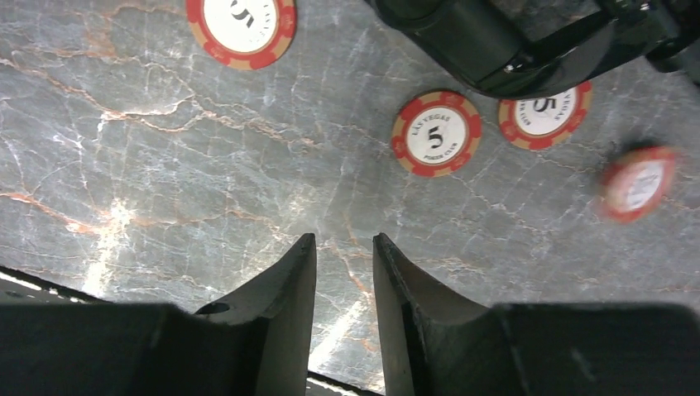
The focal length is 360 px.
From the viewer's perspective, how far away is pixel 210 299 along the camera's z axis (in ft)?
0.67

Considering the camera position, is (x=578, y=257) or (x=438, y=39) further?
(x=578, y=257)

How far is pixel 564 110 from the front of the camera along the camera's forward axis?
0.16 m

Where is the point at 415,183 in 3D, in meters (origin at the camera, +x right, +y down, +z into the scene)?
(0.032, -0.007, 0.173)

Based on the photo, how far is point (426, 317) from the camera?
0.207ft

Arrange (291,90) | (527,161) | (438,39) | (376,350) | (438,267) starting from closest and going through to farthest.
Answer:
(438,39) < (291,90) < (527,161) < (438,267) < (376,350)

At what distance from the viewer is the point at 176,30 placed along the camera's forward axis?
13.5 centimetres

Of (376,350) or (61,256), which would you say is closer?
(61,256)

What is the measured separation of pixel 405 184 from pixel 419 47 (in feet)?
0.20

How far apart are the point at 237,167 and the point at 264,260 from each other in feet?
0.18

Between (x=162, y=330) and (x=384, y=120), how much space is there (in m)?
0.14

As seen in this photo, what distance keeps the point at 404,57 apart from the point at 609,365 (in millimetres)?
135

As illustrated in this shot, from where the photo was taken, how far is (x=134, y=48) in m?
0.14

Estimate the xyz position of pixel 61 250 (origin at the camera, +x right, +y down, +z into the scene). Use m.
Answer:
(-0.149, 0.027, 0.182)

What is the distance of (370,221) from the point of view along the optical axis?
0.599 feet

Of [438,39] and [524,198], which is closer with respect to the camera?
[438,39]

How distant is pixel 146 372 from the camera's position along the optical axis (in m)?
0.03

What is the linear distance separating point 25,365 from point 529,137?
0.575 feet

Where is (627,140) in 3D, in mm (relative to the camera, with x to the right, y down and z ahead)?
(131, -27, 167)

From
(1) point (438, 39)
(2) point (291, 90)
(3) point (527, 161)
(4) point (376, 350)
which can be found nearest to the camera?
(1) point (438, 39)

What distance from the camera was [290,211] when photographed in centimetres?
17.7

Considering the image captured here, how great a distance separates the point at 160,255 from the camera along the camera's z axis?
18.7 cm

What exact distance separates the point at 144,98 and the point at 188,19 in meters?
0.04
